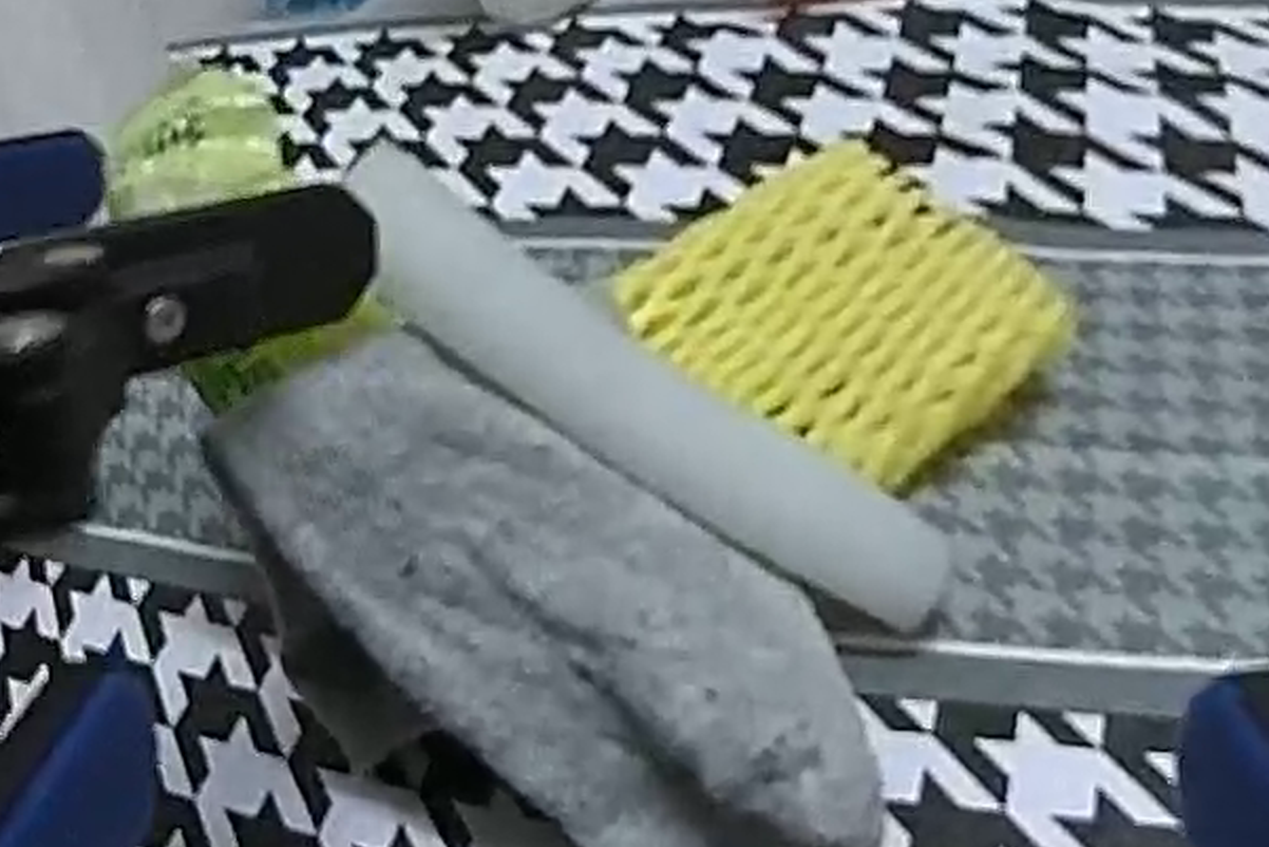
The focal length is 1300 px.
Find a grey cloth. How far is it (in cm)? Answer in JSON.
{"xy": [478, 584], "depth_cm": 16.6}
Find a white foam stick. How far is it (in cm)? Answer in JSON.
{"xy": [455, 277], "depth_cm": 18.4}
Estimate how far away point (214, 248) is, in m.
0.152
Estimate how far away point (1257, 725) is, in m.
0.097
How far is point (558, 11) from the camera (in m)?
0.412
